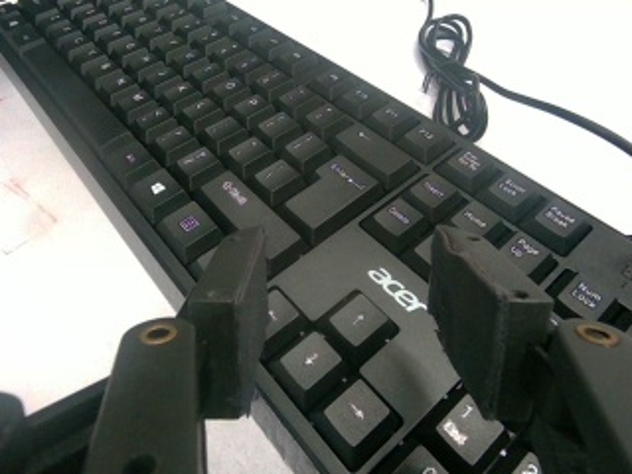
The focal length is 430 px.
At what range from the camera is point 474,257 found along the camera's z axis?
0.08 metres

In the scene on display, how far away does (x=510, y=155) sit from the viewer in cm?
20.5

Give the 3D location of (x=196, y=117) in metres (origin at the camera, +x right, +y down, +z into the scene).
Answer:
(-0.053, -0.053, 0.190)

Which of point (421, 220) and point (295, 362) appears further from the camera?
point (421, 220)

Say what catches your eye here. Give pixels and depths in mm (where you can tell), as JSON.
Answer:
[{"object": "coiled cable", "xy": [455, 68]}, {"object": "keyboard", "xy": [289, 160], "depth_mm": 175}]

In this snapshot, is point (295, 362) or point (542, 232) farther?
point (542, 232)

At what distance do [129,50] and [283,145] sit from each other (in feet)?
0.39

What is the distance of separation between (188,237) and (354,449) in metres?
0.09

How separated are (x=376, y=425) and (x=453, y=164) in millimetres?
102

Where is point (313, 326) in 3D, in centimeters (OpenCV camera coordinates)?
(-0.1, 2.8, 13.3)

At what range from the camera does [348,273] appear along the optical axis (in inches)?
5.67

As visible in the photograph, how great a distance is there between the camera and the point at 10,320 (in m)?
0.15

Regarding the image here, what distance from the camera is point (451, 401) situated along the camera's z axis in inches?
4.68

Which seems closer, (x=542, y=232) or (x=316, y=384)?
(x=316, y=384)

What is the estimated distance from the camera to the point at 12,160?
0.677 ft

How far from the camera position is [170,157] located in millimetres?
177

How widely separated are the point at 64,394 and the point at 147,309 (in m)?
0.04

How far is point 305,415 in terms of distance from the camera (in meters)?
0.12
